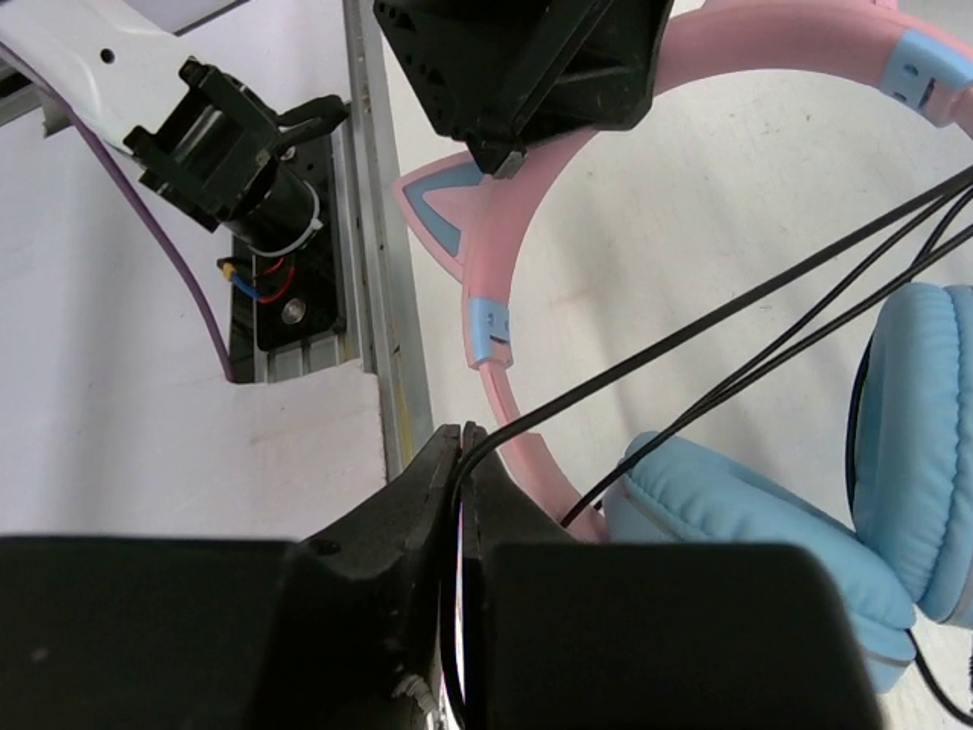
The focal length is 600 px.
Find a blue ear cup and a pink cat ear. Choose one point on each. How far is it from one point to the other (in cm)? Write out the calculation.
Blue ear cup: at (914, 449), depth ~ 14.8 cm
Pink cat ear: at (441, 196), depth ~ 21.3 cm
Offset in the image plane ~ 14.8 cm
Depth offset = 21.3 - 14.8 = 6.5 cm
Total distance = sqrt(offset in the image plane**2 + depth offset**2) = sqrt(14.8**2 + 6.5**2) = 16.2 cm
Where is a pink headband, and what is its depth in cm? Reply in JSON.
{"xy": [467, 216], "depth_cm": 21.0}
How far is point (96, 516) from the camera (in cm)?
44.4
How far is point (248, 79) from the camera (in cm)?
54.9
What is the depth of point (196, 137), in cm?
32.8
